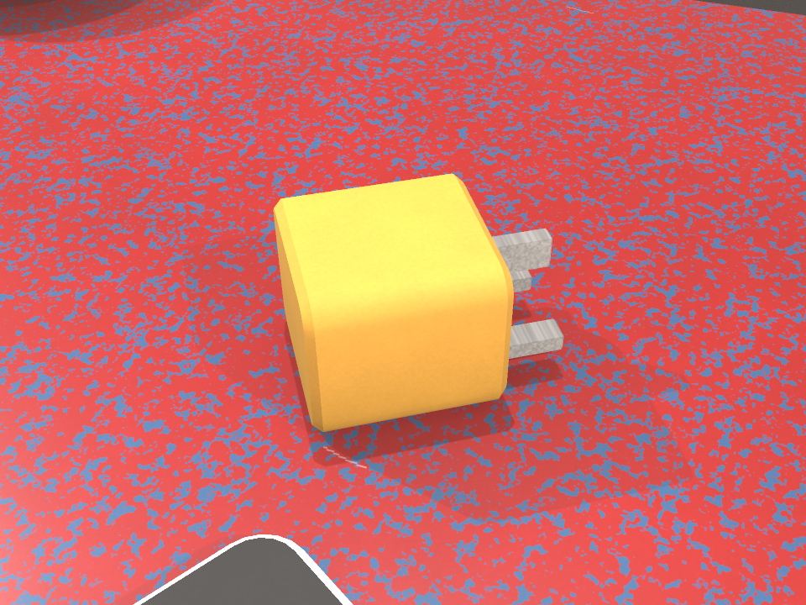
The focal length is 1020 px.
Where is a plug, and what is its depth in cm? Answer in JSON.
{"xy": [403, 299], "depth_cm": 20.5}
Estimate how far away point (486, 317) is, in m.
0.211
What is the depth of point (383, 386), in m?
0.217
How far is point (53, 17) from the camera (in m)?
0.388
